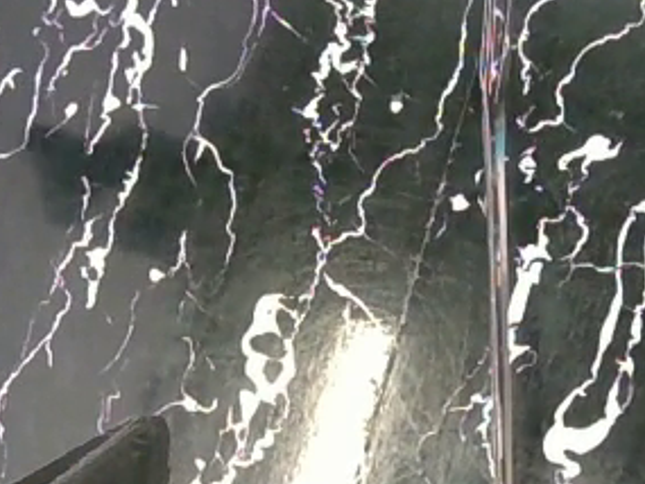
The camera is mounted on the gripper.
the point at (173, 157) distance from viewpoint (cm) = 40
nearer to lens (the point at (116, 442) / the point at (476, 57)) = point at (116, 442)
the point at (136, 64) camera depth (cm) = 41
the point at (50, 430) camera range (cm) = 40
depth at the point at (91, 152) (cm) = 42
viewer distance to the point at (569, 372) (cm) = 32
direct distance the point at (50, 430)–the point at (476, 57) (cm) = 24
